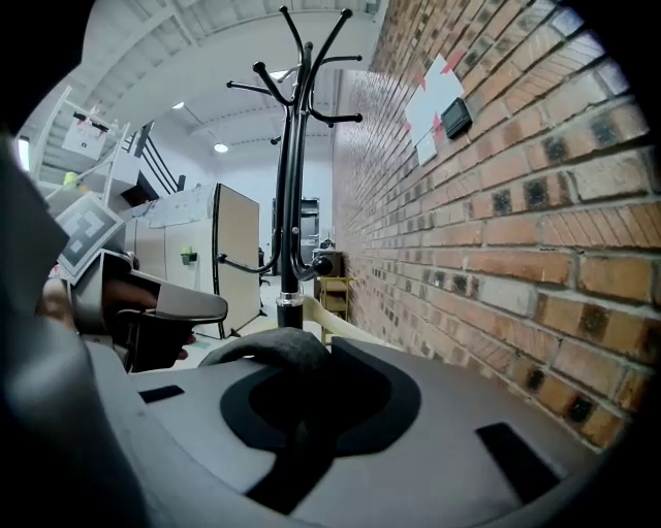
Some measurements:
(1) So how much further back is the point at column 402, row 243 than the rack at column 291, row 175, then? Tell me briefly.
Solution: Estimated 37.4 centimetres.
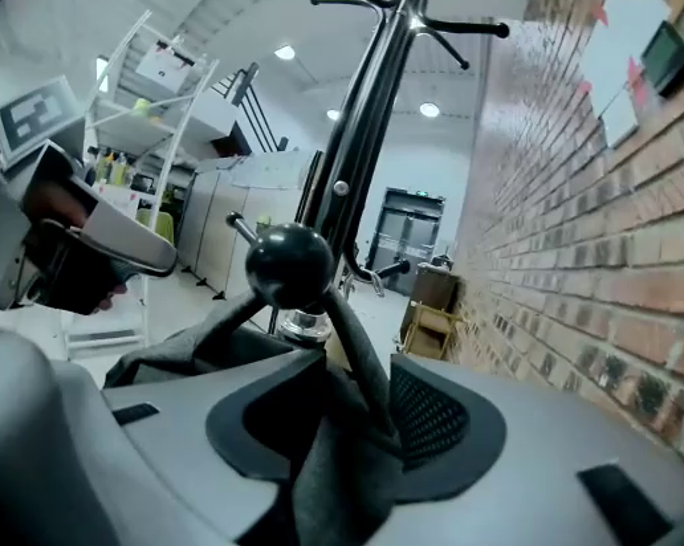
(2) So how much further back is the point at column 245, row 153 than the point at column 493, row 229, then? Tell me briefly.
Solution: Estimated 212.6 centimetres.
